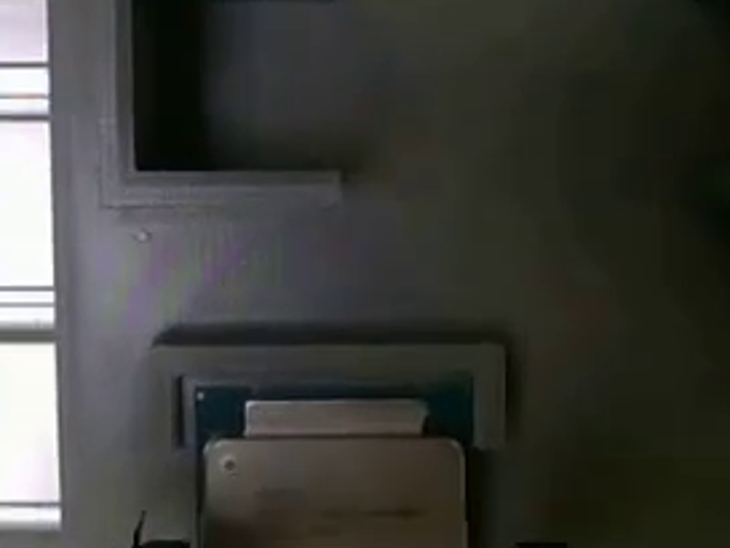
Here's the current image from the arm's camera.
Camera distance of the spot at (57, 1)?
a. 6.9 inches
b. 2.7 inches
c. 11.0 inches
d. 4.3 inches
-> a
Camera distance of the spot at (20, 407)?
a. 7.3 inches
b. 3.4 inches
-> a
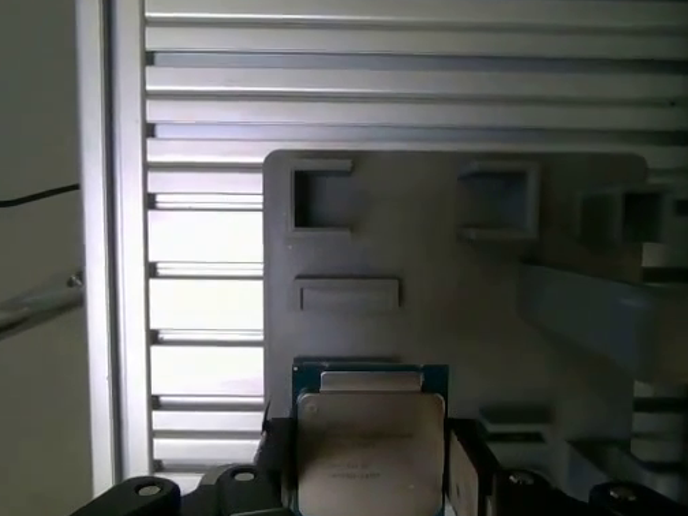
Camera distance of the spot at (452, 75)?
a. 7.7 inches
b. 4.9 inches
c. 19.0 inches
d. 12.1 inches
-> d
Camera distance of the cpu located at (371, 464)?
a. 6.1 inches
b. 12.7 inches
c. 26.4 inches
d. 2.9 inches
-> a
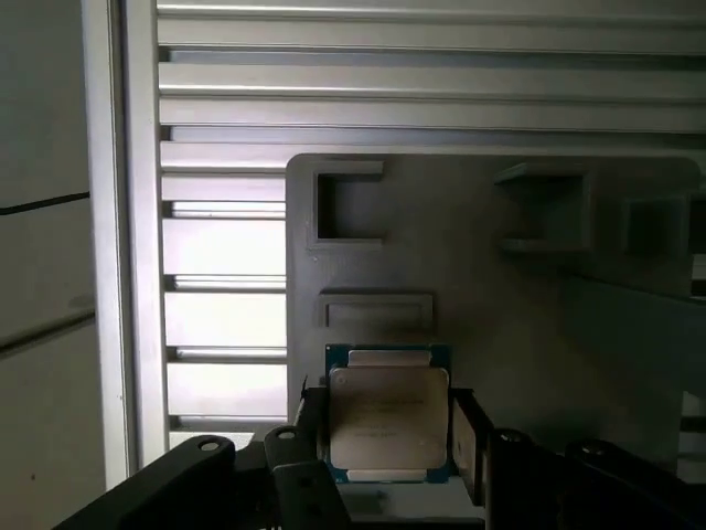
Camera distance of the fixture located at (530, 287)?
a. 59.8 inches
b. 9.1 inches
c. 31.9 inches
d. 17.0 inches
-> b
Camera distance of the bench located at (441, 89)?
a. 8.9 inches
b. 19.5 inches
-> a
